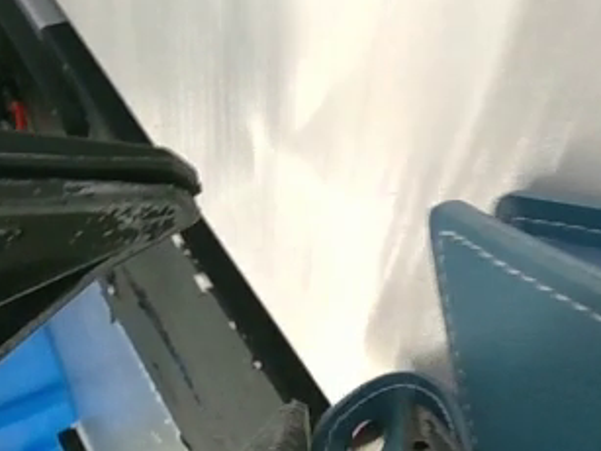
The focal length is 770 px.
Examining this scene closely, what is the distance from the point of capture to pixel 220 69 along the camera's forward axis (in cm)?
18.2

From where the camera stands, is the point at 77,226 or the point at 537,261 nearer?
the point at 537,261

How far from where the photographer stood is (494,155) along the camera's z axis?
0.105m

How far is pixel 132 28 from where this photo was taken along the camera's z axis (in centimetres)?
23.1

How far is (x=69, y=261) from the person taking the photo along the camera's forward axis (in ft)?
0.576

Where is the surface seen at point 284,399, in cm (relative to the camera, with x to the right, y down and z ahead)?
(-0.4, 4.9, 21.6)

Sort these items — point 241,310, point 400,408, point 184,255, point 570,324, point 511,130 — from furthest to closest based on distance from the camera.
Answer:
point 184,255
point 241,310
point 400,408
point 511,130
point 570,324

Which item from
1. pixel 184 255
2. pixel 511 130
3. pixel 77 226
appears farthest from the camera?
pixel 184 255

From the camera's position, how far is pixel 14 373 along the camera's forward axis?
67.7 centimetres

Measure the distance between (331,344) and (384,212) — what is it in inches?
1.95

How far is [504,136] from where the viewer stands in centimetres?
10.2

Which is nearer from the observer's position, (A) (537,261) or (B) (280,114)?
(A) (537,261)

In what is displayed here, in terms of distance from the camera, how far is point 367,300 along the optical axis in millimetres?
153

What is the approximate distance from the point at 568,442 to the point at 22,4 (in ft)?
0.990

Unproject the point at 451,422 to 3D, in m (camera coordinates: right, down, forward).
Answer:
(0.027, 0.035, 0.131)

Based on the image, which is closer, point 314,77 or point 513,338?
point 513,338

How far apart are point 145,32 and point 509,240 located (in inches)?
6.28

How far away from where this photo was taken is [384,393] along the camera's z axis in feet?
0.459

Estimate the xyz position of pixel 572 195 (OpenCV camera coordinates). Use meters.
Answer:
(0.034, -0.004, 0.094)

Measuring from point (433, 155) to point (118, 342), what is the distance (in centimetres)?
31.1

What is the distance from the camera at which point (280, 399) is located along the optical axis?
21.6cm
